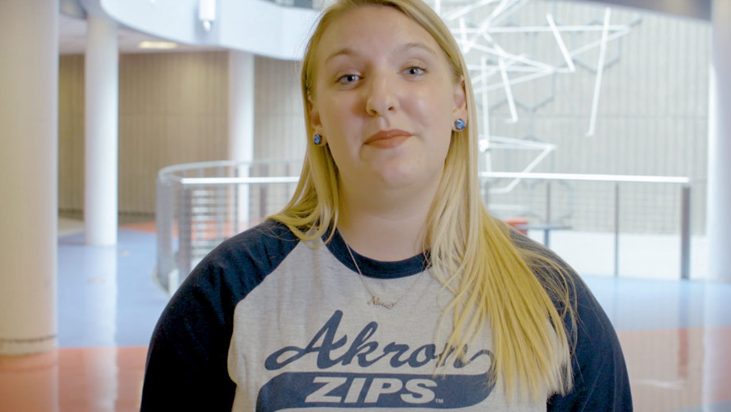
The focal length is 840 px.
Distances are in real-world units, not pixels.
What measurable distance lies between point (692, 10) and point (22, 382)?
247 inches

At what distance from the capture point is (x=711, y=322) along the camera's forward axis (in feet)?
18.4

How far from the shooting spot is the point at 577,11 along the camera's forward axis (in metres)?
12.1

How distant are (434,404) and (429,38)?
54 centimetres

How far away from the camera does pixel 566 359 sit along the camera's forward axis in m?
1.26

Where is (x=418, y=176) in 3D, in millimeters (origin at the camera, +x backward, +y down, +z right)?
(-1235, -44, 78)

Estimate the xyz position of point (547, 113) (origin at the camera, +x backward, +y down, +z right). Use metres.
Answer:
(-12.45, -1.38, 2.72)

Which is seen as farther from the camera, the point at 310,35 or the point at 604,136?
the point at 604,136

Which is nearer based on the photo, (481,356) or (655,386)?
(481,356)

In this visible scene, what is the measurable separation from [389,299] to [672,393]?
10.5 ft

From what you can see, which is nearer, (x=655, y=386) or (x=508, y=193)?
(x=655, y=386)

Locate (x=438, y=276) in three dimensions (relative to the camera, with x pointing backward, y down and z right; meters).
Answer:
(-1.25, 0.11, 0.11)

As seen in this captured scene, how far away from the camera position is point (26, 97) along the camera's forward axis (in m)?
4.50

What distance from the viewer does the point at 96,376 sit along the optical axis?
4.15 metres

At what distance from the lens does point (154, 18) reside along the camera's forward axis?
370 inches

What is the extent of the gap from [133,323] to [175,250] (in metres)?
3.39

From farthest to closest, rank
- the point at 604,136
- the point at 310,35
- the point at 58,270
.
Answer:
the point at 604,136
the point at 58,270
the point at 310,35

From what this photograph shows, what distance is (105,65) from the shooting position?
373 inches

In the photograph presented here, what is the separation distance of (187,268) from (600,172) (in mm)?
7930

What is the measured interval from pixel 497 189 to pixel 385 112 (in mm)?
11124

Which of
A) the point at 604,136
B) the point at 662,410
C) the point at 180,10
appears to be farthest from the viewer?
the point at 604,136

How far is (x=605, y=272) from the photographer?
786cm

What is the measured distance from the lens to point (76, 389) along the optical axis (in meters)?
3.95
